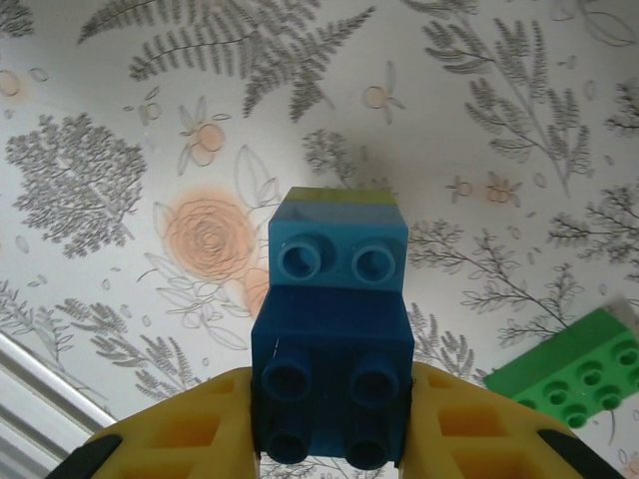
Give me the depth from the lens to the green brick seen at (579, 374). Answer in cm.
16
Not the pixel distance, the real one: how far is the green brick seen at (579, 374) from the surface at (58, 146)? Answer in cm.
24
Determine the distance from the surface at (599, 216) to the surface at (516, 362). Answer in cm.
8
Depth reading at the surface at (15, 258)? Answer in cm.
18
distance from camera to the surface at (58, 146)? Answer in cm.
16
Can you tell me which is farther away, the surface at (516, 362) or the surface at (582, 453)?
surface at (516, 362)
